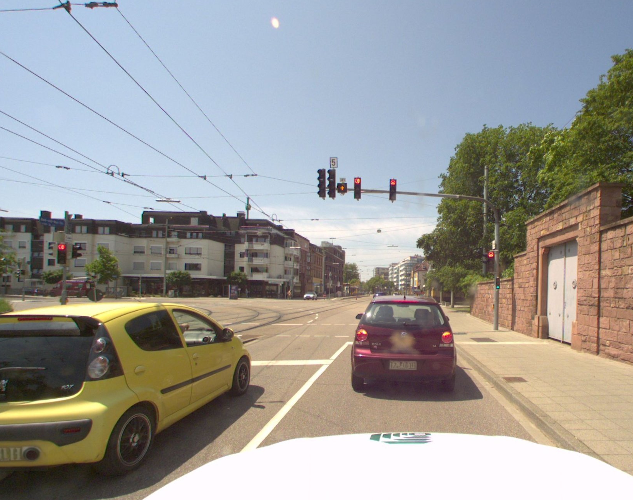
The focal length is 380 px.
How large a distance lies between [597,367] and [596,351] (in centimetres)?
168

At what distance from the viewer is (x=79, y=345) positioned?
3587 mm

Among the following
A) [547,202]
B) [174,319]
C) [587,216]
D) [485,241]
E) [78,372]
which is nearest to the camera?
[78,372]

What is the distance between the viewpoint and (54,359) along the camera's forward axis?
11.0 feet

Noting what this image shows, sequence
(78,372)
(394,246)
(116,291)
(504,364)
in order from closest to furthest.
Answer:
(78,372) → (504,364) → (394,246) → (116,291)

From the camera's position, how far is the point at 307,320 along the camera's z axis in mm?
20066

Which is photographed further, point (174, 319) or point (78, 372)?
point (174, 319)

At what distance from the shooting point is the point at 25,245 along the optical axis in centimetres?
7405

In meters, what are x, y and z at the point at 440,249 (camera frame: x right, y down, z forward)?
(8.76, -0.13, 25.44)

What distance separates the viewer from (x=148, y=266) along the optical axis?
72.7 m

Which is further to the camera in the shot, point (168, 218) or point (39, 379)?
point (168, 218)

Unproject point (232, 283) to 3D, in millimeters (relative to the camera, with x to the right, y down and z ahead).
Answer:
(-13973, 6043, 70193)

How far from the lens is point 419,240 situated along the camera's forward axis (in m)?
27.9

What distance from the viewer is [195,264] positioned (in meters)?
76.7

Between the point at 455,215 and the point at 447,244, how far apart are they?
309 cm

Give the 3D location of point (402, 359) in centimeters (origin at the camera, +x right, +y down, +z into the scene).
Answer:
(123, 155, 514)

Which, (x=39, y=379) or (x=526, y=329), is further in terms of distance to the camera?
(x=526, y=329)

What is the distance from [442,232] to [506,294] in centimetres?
1086

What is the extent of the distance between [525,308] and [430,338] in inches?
343

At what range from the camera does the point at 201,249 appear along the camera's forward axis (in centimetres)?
7154

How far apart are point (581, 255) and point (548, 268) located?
9.17 feet

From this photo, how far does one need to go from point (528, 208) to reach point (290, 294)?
2074 inches

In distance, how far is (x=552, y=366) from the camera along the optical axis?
20.1 ft
